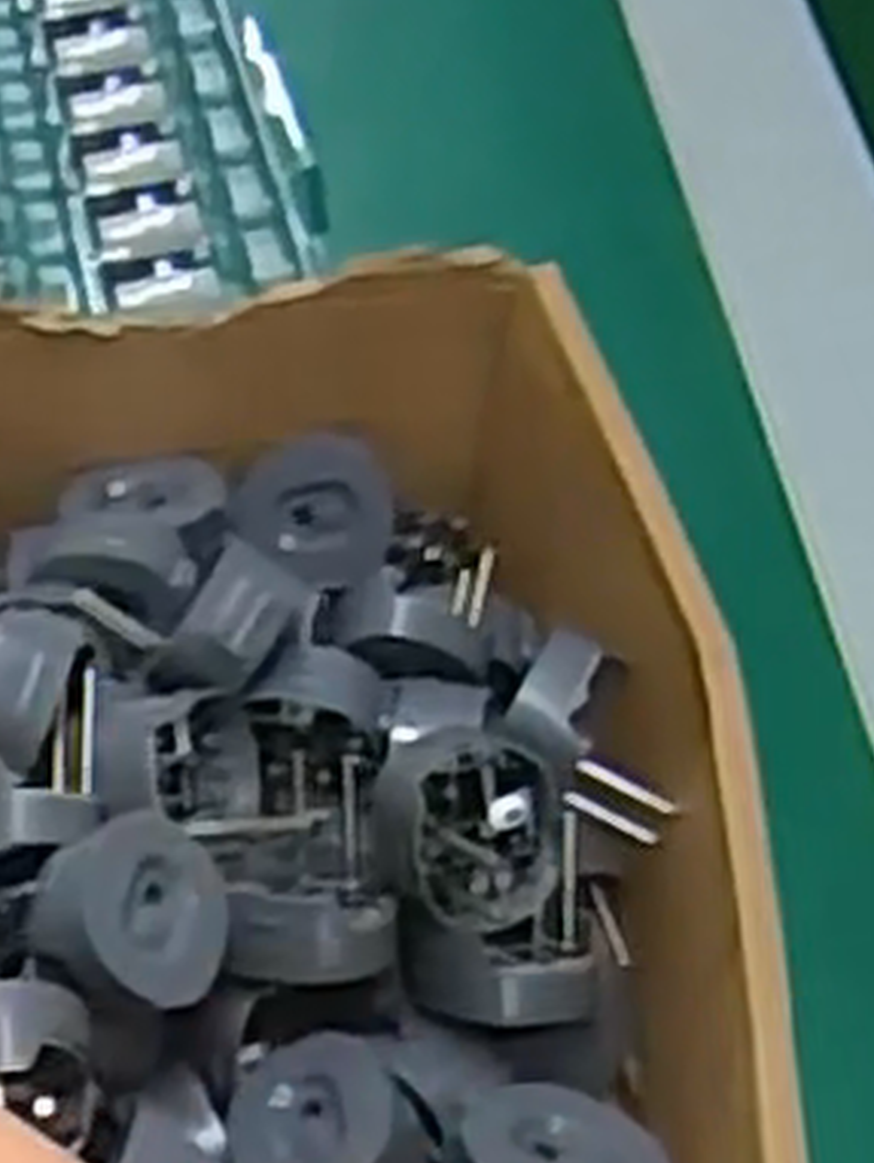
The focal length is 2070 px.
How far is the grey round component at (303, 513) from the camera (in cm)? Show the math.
Edge pixels: (229, 513), (396, 513)
True size: about 2.9 cm
Size in pixels = 396 - 229 = 167 px
Distance = focal length * true size / size in pixels = 2070 * 2.9 / 167 = 35.9 cm
